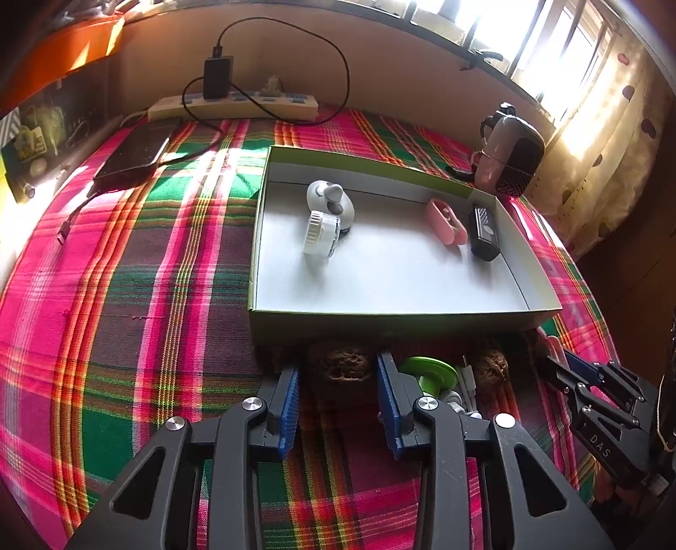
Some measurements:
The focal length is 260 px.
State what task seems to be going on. Small items seem to be getting sorted into or out of a shallow open box by a robot gripper.
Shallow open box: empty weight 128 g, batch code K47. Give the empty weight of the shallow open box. 128 g
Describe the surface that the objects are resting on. The objects rest on a surface covered with a bright, multicoloured plaid cloth.
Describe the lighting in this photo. Bright daylight from the window, overexposed there
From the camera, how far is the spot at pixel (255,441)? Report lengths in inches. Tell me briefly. It's 2.6 in away.
